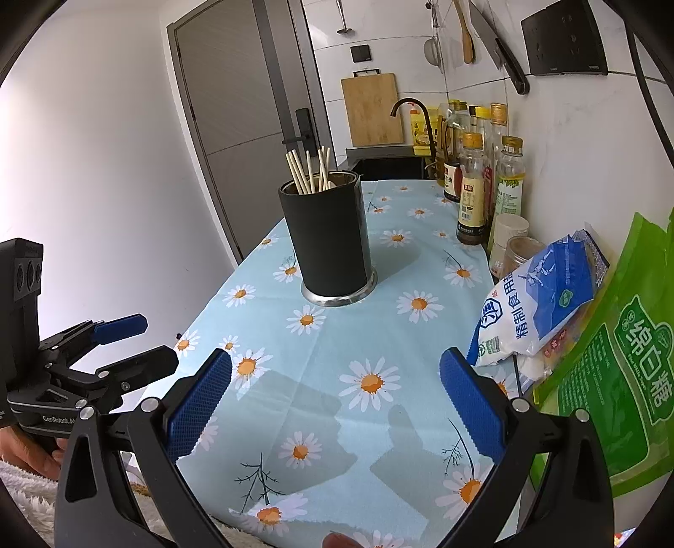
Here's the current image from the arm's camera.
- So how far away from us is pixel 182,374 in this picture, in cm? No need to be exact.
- 30 cm.
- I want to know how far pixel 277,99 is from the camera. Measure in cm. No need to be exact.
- 111 cm.
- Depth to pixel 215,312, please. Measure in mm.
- 402 mm.
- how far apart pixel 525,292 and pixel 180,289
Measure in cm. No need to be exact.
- 172 cm.
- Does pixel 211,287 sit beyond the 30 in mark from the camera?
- Yes.
